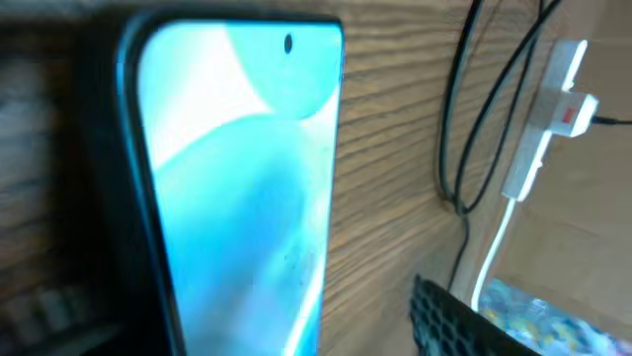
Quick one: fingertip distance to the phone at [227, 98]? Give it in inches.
2.4

